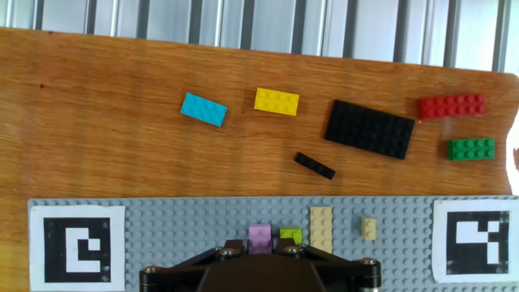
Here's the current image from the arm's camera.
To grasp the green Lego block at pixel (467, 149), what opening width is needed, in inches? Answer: 0.6 inches.
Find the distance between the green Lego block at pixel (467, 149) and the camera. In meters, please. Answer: 0.279 meters.
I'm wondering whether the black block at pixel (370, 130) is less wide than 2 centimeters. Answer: No.
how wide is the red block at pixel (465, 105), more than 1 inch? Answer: No.
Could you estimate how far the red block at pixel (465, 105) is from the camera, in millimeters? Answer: 278 millimeters.
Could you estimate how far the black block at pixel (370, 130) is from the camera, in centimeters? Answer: 28.2 centimeters.
